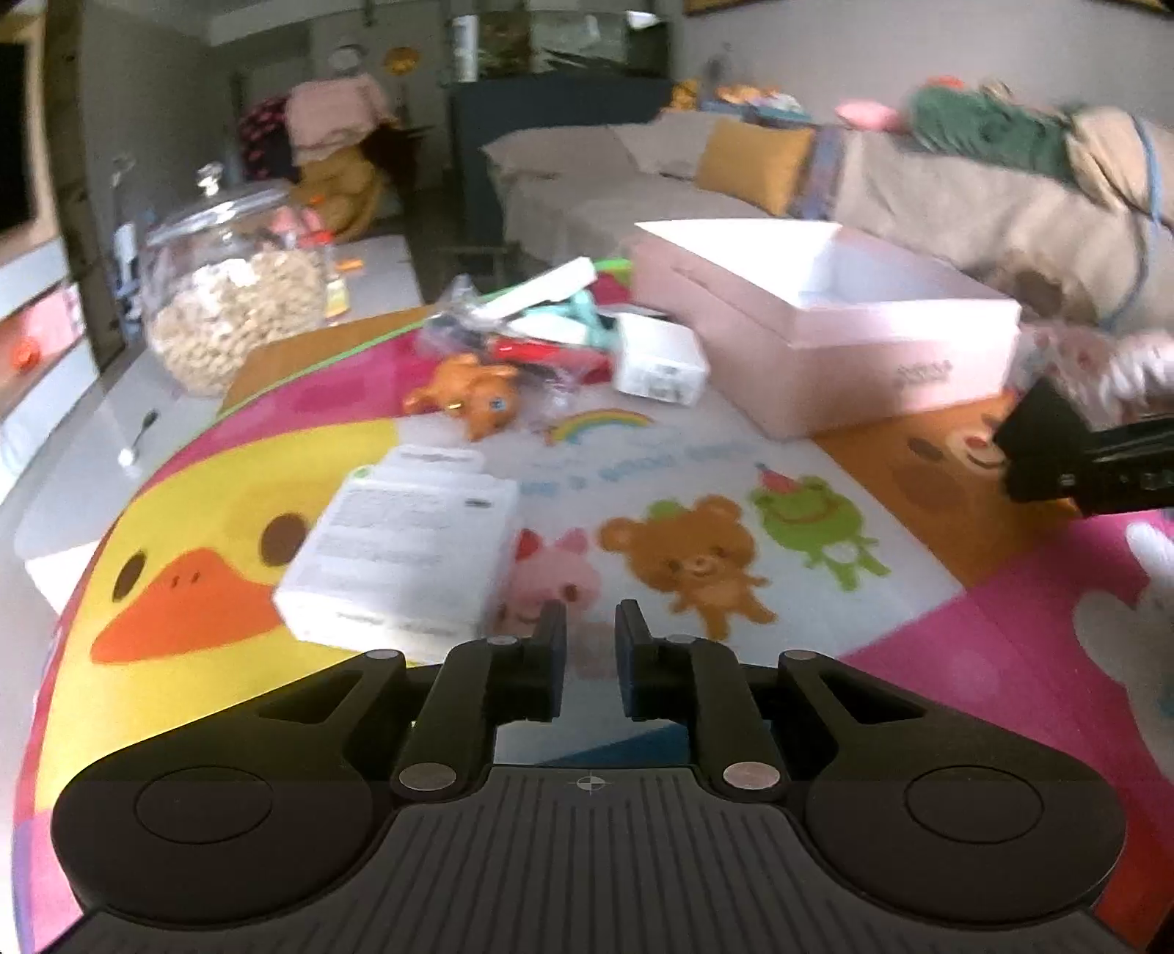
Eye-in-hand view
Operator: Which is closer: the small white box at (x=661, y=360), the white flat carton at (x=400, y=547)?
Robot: Closer: the white flat carton
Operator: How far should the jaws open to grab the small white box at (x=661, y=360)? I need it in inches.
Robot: About 2.0 in across.
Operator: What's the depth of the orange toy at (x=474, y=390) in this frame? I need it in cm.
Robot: 25.4 cm or so.
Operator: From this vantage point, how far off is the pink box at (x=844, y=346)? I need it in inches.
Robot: That's 9.1 in.
